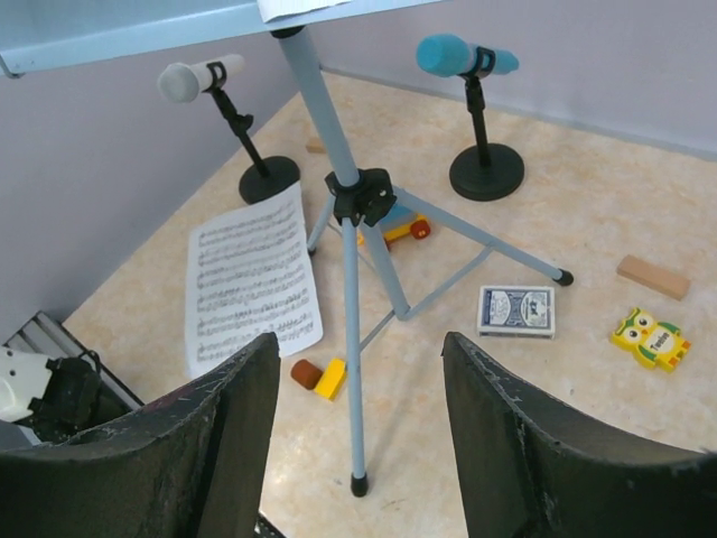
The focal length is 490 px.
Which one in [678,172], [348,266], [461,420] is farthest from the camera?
[678,172]

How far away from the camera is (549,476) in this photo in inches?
2.43

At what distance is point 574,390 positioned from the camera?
530 mm

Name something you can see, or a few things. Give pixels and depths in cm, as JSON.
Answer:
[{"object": "toy car", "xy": [402, 230], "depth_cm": 70.3}, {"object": "white microphone", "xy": [198, 79], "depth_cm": 64.2}, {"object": "tripod pole", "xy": [346, 280], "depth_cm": 44.5}]

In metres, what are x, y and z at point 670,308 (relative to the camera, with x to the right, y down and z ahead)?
(0.366, 0.046, 0.552)

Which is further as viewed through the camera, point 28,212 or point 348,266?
point 28,212

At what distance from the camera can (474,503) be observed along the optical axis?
0.104 m

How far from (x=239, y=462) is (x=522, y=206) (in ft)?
2.170

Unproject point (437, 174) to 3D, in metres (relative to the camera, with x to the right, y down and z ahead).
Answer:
(0.127, -0.152, 0.775)

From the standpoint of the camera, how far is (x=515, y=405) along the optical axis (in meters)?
0.087

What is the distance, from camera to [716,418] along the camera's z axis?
47.5 centimetres

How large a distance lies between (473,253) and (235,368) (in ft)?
1.945

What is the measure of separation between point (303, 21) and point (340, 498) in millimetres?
479

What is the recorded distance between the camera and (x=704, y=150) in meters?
0.667

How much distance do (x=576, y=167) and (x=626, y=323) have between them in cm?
27.3

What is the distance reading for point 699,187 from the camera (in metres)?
0.632

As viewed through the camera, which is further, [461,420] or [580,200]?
[580,200]

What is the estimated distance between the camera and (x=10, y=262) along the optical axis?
2.532 ft
